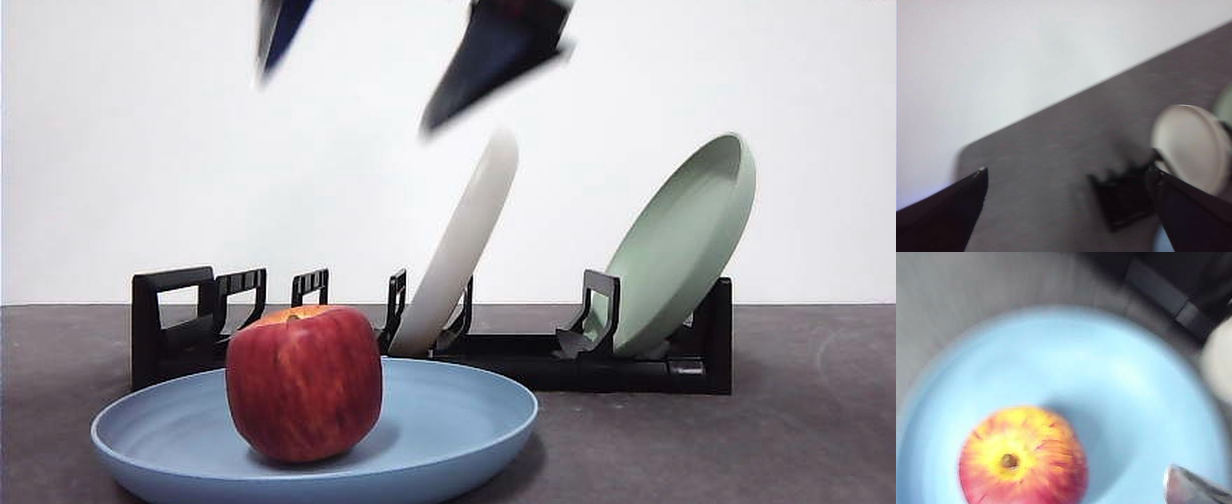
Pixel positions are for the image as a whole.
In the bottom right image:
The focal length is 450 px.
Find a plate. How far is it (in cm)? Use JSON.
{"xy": [1131, 412], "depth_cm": 28.2}
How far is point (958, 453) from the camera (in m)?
0.294
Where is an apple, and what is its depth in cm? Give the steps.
Position in the image: (1024, 470)
Edges: (965, 497), (1079, 443)
Size in the image = sqrt((1079 - 965)^2 + (497 - 443)^2) = 126 px
Actual size ≈ 6.4 cm
Distance from the camera = focal length * actual size / size in the image = 450 * 6.4 / 126 = 22.9 cm
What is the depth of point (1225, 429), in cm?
28.1
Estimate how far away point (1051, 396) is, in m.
0.293
